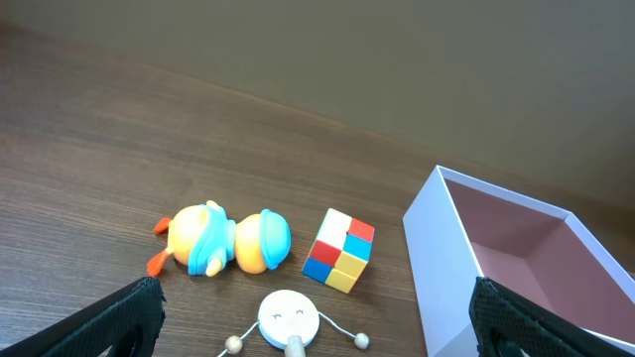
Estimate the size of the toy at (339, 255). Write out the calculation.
True size ≈ 6.7 cm
Endpoints: (327, 283), (355, 219)
Size in the image = √((355 - 327)² + (283 - 219)²) = 70 px
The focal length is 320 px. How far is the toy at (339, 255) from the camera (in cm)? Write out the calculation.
Distance from the camera = focal length · true size / size in the image = 320 · 6.7 / 70 = 30.6 cm
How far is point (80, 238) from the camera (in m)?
0.266
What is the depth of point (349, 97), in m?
0.615
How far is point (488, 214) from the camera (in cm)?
41.2
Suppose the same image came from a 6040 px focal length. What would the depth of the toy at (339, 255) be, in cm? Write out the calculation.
Distance from the camera = focal length · true size / size in the image = 6040 · 6.7 / 70 = 578.1 cm
